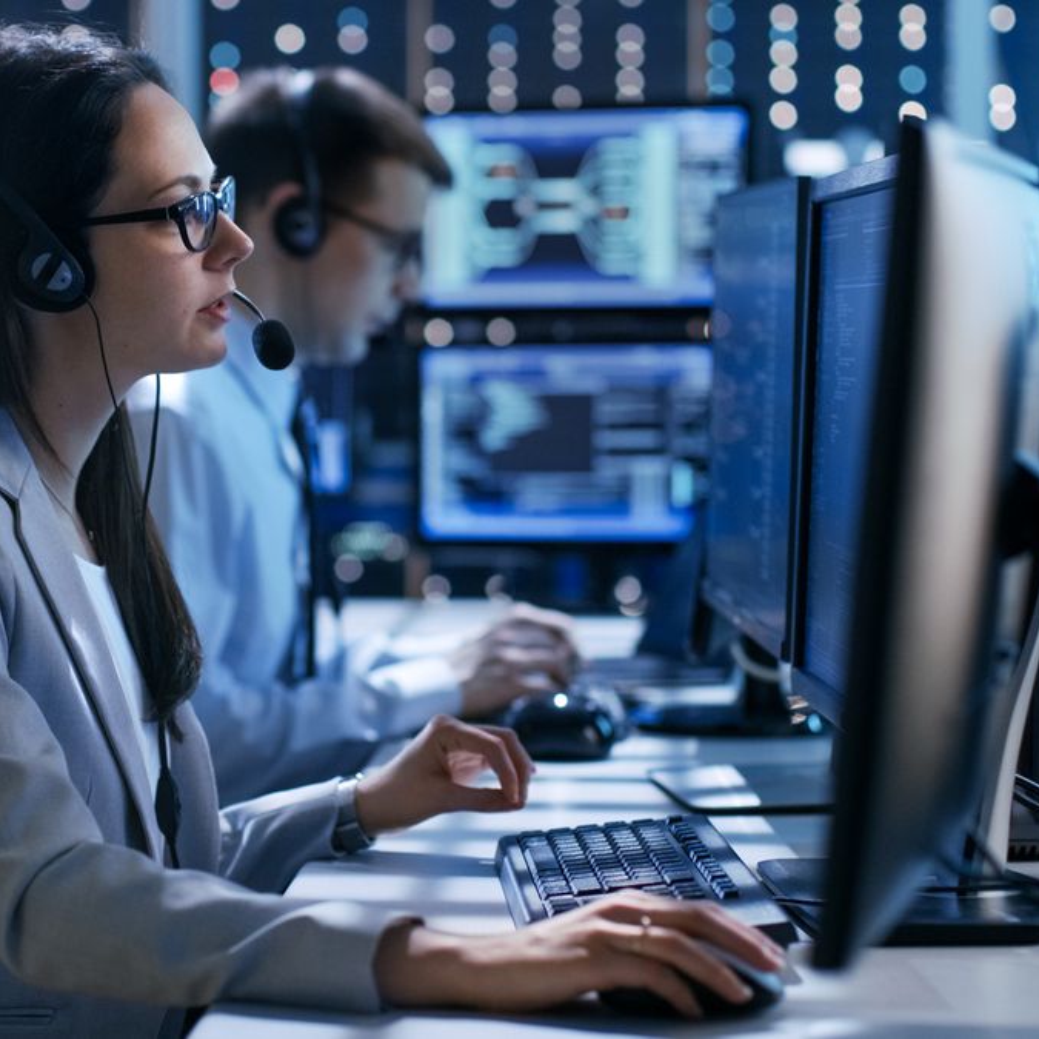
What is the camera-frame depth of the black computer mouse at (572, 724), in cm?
171.6
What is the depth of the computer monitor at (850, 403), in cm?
115.2
